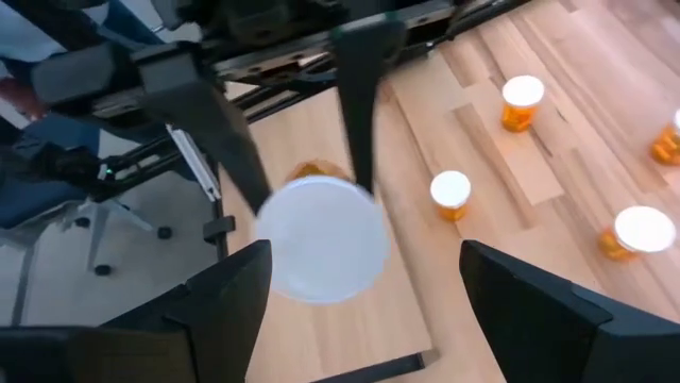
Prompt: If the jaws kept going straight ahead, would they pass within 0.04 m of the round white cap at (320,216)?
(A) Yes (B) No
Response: (A)

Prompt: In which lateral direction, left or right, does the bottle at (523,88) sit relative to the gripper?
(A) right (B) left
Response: (A)

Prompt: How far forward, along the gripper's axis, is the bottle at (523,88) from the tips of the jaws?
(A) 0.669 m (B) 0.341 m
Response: (B)

